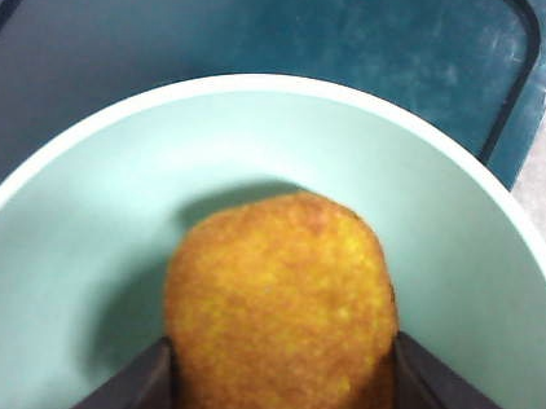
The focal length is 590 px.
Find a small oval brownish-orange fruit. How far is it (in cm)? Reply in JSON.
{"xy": [280, 307], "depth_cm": 11.2}
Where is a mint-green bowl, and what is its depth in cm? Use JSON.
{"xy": [44, 300], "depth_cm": 13.1}
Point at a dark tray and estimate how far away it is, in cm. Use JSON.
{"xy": [110, 0], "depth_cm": 17.6}
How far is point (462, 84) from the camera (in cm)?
18.0
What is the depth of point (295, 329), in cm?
11.1
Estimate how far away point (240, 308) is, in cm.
11.2
